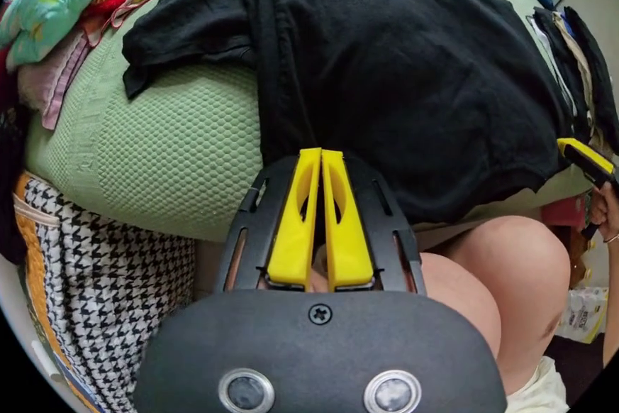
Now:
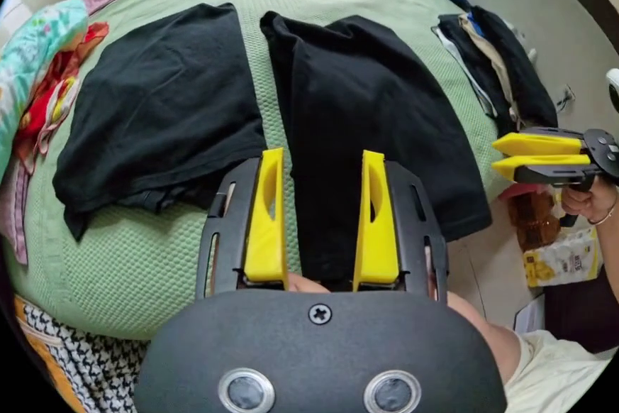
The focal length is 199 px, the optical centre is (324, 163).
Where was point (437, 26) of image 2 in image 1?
[532, 16]
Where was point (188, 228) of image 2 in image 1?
hidden
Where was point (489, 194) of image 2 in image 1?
[556, 187]
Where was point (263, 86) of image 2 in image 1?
hidden
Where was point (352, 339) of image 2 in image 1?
on the gripper
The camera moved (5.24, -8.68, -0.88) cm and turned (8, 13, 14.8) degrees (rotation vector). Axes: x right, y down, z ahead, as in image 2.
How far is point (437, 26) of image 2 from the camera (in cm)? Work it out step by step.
Same point in image 1: (532, 16)
Lens distortion: too large to triangulate
Depth by eye: about 43.4 cm
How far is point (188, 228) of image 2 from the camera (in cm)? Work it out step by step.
Same point in image 1: hidden, so can't triangulate
Depth by eye: about 17.2 cm
